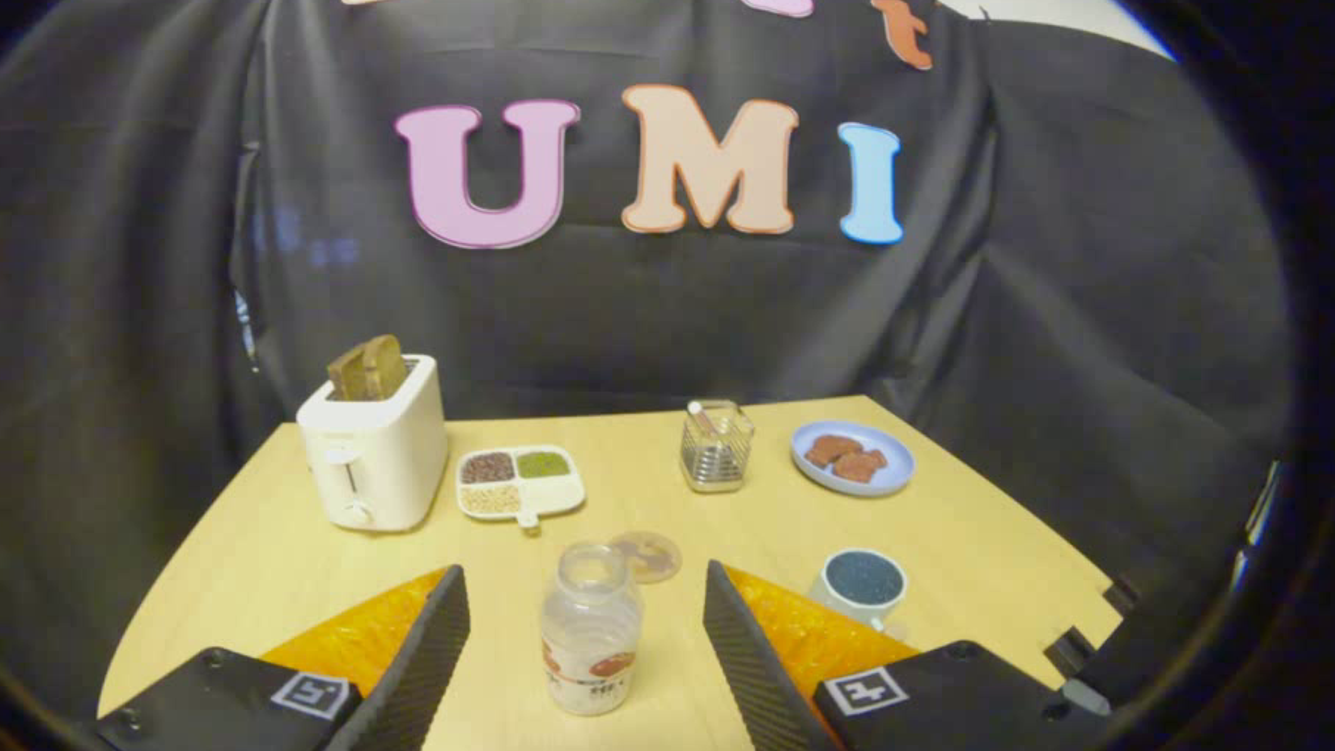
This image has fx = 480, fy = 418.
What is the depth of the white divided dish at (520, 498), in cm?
57.8
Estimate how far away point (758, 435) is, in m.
0.750
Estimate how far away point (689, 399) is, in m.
0.935
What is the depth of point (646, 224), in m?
0.791
